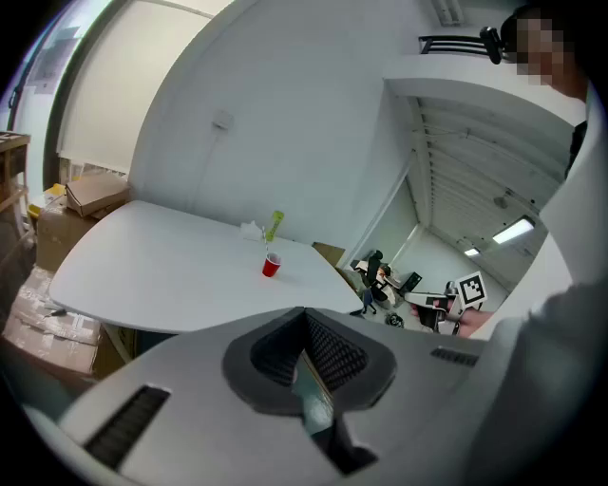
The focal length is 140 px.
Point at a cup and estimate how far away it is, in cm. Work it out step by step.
Position in the image: (273, 260)
Edge pixels: (268, 276), (275, 254)
Apparent size = sqrt((275 - 268)^2 + (276 - 254)^2) = 23 px
Actual size: about 9.3 cm
Depth = focal length * actual size / apparent size = 140 * 9.3 / 23 = 56.6 cm
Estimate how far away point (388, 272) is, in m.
4.485
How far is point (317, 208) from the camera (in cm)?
117.0
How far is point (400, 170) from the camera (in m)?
1.578
